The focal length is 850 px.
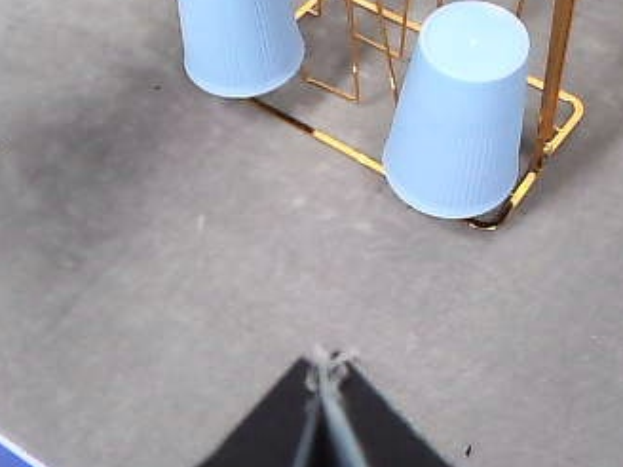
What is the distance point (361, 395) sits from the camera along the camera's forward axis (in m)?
0.115

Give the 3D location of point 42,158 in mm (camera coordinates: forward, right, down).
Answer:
(603, -188, -53)

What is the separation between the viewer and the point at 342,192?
56.5cm

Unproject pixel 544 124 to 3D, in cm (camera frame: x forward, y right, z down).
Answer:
(53.3, 14.6, -6.9)

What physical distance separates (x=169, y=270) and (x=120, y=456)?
4.70 inches

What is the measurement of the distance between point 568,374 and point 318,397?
40.1 centimetres

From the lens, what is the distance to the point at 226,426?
1.597 ft

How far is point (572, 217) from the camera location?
21.17 inches

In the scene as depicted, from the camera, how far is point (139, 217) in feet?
1.868

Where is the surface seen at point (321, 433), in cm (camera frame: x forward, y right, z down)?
(11.3, 0.1, 2.6)

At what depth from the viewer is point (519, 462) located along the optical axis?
460mm

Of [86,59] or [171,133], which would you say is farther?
[86,59]

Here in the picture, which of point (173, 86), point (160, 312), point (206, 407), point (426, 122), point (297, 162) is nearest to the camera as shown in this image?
point (426, 122)

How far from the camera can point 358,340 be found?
1.665 ft

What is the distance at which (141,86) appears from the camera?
0.633 meters

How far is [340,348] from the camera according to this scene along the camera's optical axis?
50.6 cm

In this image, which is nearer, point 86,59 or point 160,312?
point 160,312

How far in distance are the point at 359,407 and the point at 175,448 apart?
0.393m

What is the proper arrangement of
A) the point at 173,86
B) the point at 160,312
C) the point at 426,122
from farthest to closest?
the point at 173,86 > the point at 160,312 > the point at 426,122

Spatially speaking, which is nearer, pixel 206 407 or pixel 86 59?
pixel 206 407

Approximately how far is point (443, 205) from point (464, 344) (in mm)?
82

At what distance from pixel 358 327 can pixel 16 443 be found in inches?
8.07

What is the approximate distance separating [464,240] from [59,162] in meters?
0.284
